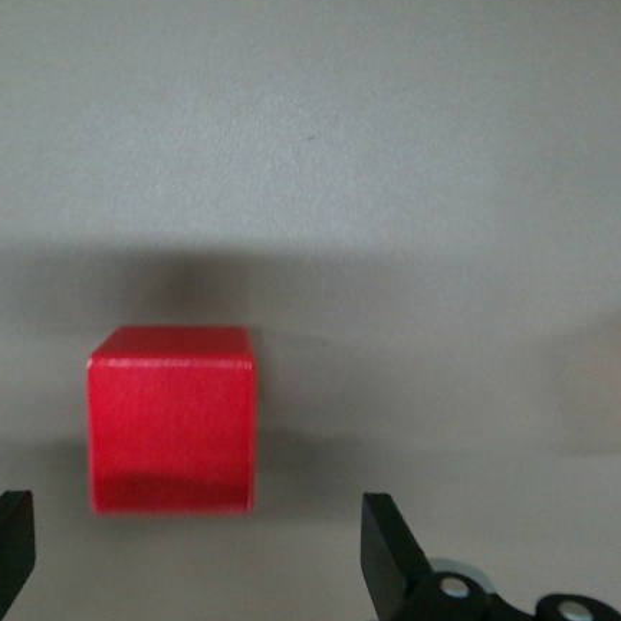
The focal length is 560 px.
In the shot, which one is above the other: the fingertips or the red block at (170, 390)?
the red block at (170, 390)
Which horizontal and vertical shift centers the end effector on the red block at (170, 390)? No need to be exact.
left: 9 mm, up: 34 mm
